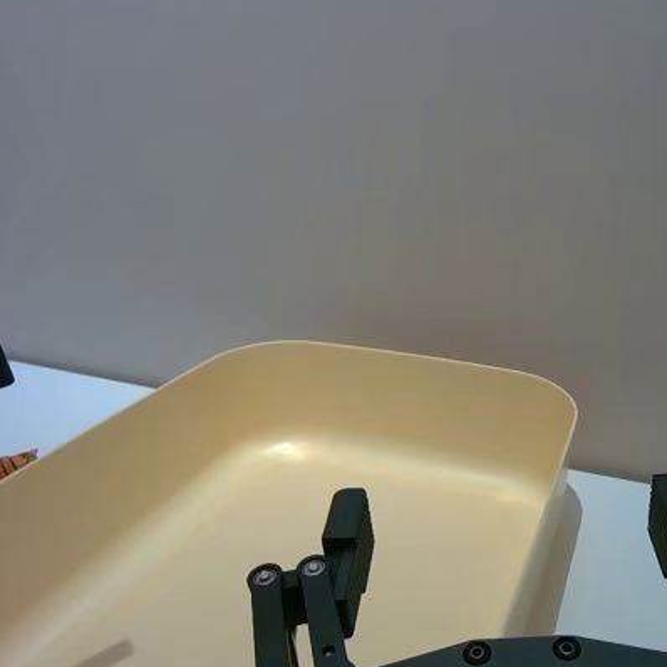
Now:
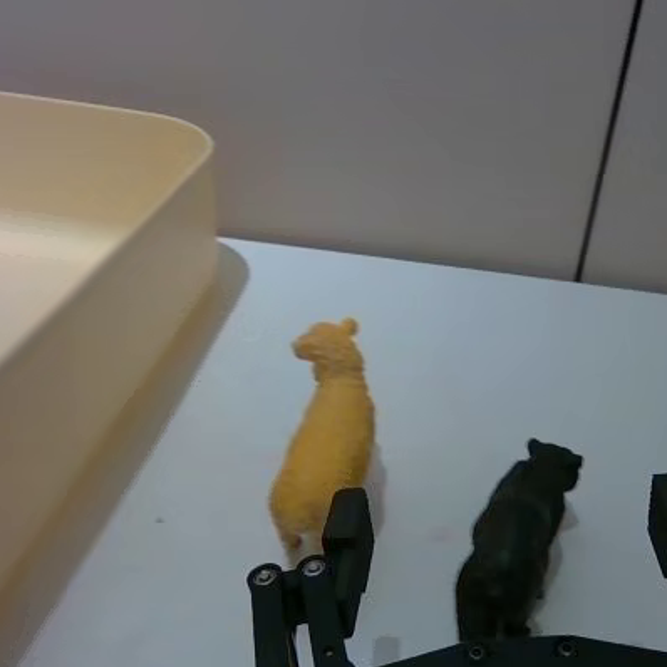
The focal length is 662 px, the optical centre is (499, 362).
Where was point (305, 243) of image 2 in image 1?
[622, 474]
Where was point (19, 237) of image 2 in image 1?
[393, 462]
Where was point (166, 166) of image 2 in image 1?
[522, 412]
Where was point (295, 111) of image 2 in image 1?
[631, 363]
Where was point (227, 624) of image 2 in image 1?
out of view
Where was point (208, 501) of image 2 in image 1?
out of view
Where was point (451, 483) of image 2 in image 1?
out of view
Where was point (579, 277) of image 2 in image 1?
out of view
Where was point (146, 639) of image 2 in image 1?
out of view
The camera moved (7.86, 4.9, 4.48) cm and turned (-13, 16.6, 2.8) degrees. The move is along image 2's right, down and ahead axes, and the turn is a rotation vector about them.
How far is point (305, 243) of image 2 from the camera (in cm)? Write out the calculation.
In image 1: (622, 474)
Lens distortion: small
Corrected for the turn = (622, 474) rotated by (13, -16.6, -2.8) degrees = (429, 320)
Parallax in x = 429 − 305 = 124 px
Pixels from centre = 429 − 499 = -70 px
Depth = (focal length × move right − pixels from centre × move ahead) / parallax = (662 × 7.86 − (-70) × 4.48) / 124 = (5203.32 − (-313.6)) / 124 = 5516.92 / 124 = 44.5 cm
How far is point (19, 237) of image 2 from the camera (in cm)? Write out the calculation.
In image 1: (393, 462)
Lens distortion: too large to triangulate
Depth by eye ≈ 38.3 cm
